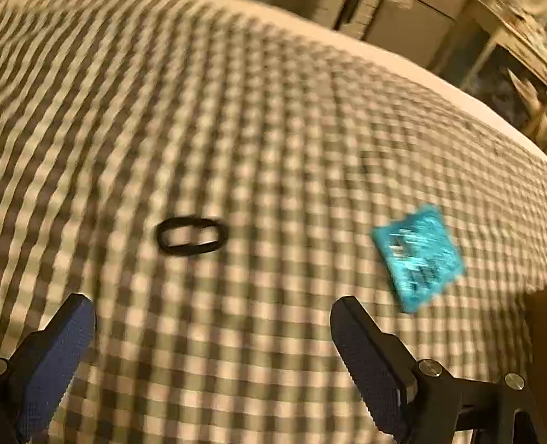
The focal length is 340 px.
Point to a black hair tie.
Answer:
[190,235]

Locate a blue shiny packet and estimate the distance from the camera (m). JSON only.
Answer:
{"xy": [418, 257], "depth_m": 0.243}

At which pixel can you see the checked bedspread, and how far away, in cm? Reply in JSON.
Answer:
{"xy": [169, 106], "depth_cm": 23.9}

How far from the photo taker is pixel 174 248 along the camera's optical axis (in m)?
0.19

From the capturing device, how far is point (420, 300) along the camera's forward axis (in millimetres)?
228

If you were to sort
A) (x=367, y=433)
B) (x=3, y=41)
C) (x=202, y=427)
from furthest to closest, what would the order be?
(x=3, y=41)
(x=367, y=433)
(x=202, y=427)

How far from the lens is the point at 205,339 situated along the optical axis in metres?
0.17

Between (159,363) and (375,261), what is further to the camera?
(375,261)

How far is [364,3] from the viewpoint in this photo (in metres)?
1.30

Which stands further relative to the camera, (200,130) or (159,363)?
(200,130)

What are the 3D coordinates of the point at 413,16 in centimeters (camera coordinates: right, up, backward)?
(74.7, 98.3, -133.4)

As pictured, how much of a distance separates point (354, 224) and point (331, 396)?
0.12 m

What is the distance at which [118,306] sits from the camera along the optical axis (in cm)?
16.4

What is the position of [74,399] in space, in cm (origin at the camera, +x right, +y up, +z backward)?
(-9.6, -9.3, -13.2)

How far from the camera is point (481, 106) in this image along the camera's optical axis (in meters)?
0.43

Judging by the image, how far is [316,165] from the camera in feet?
0.84

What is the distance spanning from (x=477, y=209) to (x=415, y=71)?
0.676 feet

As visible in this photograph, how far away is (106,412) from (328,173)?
22.0cm

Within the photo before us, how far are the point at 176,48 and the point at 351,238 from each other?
225 mm

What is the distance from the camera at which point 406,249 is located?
0.24 m
